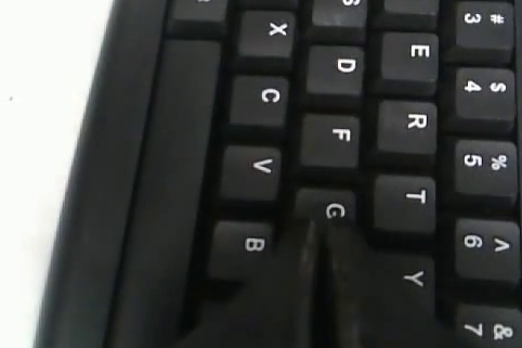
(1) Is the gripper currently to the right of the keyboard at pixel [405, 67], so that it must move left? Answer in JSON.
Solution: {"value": false}
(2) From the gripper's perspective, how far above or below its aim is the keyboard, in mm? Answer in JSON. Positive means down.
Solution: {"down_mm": -42}
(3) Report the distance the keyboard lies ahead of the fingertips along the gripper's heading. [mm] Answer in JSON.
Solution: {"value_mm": 33}
